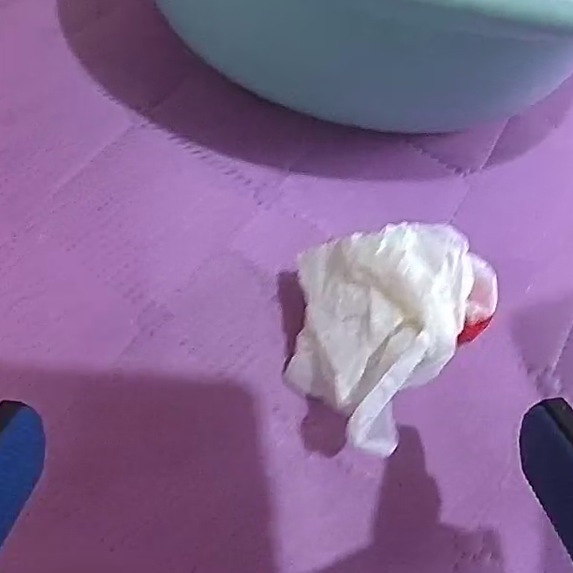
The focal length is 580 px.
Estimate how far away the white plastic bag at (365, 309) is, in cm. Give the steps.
True size: about 4.9 cm
Edge pixels: (298, 260), (444, 366)
Size in pixels = sqrt((444 - 298)^2 + (366 - 260)^2) = 180 px
Distance from the camera = focal length * true size / size in pixels = 580 * 4.9 / 180 = 15.8 cm
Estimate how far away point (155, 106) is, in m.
0.218
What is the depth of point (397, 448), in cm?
16.0
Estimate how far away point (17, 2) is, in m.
0.245
